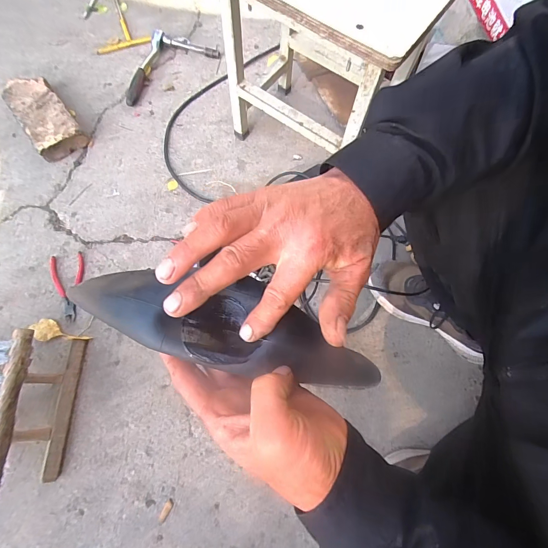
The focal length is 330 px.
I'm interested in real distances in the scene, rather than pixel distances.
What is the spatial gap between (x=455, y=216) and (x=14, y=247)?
2.685 feet

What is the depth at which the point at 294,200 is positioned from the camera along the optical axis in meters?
0.215

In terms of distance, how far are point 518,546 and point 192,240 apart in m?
0.306

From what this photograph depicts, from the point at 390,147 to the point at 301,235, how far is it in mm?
103

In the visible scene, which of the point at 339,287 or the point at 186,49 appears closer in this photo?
the point at 339,287

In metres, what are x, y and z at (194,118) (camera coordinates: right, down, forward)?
(-0.195, -0.384, 0.805)

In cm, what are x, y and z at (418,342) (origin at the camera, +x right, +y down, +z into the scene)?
(28.8, 13.8, 65.0)

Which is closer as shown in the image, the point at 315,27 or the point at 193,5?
the point at 315,27

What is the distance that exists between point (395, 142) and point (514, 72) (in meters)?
0.102

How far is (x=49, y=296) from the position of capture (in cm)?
66.2

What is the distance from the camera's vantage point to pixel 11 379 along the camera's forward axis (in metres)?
0.479

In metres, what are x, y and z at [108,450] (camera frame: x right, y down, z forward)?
(-0.296, 0.315, 0.582)

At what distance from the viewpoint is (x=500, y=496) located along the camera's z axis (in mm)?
320

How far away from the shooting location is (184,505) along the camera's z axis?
0.560 meters

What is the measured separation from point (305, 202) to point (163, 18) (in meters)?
0.976

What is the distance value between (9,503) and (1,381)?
0.251 m

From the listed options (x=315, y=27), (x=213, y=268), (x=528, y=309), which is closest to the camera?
(x=213, y=268)

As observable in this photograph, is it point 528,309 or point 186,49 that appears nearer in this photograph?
point 528,309

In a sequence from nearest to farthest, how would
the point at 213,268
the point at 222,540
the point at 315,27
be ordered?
the point at 213,268, the point at 315,27, the point at 222,540

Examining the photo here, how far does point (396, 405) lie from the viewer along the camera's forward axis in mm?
610

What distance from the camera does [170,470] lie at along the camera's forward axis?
0.575 m

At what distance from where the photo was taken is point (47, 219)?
70.9 centimetres

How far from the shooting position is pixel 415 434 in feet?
1.952
